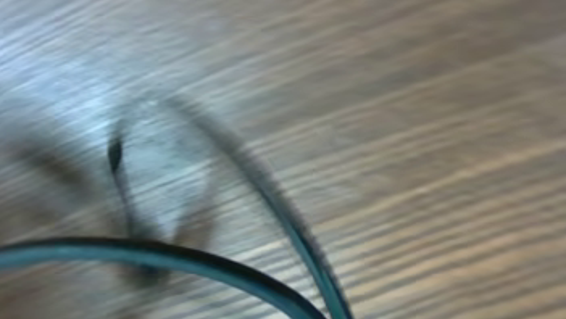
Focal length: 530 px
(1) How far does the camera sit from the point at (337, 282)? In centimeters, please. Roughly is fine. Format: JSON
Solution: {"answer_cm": 18}
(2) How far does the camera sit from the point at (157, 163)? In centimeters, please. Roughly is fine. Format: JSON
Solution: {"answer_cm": 19}
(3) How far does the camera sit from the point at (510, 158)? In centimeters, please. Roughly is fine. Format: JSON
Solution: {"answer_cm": 15}
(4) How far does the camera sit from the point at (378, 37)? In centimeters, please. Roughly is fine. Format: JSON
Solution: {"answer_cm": 16}
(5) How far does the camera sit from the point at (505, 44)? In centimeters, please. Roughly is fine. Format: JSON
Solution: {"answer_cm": 15}
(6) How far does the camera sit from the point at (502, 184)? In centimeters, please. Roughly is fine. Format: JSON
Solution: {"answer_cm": 16}
